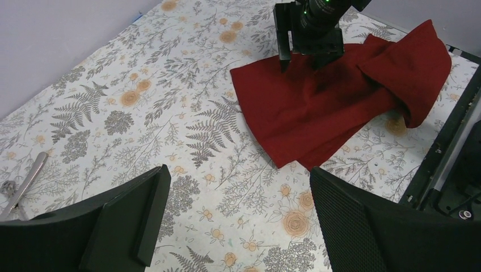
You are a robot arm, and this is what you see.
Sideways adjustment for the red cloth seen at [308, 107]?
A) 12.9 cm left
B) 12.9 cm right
B
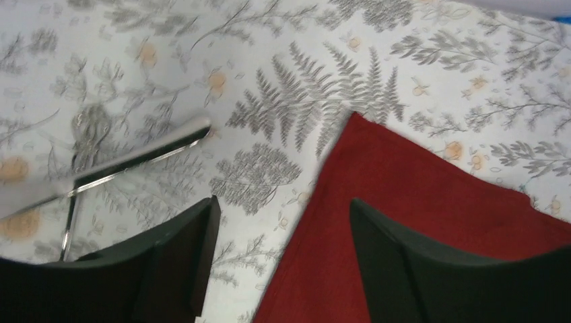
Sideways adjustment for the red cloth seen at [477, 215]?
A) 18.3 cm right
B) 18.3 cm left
A
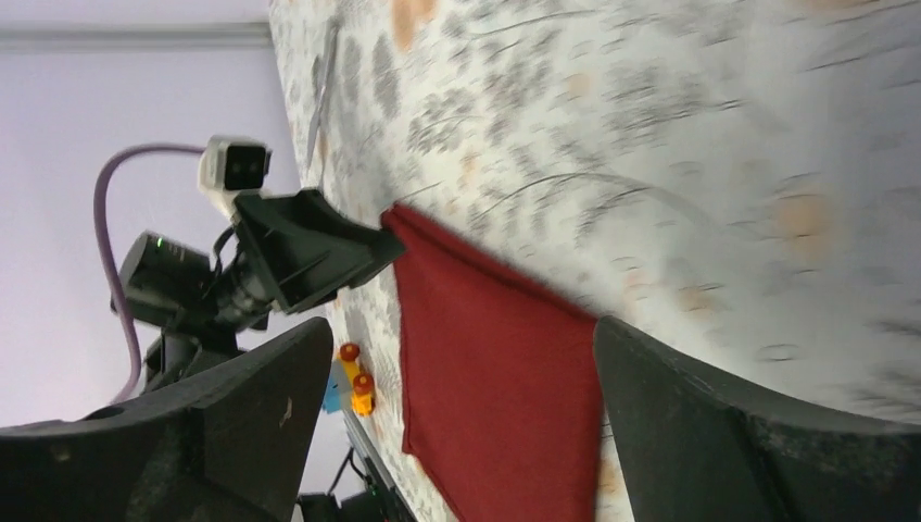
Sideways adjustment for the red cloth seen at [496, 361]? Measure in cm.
1.9 cm right
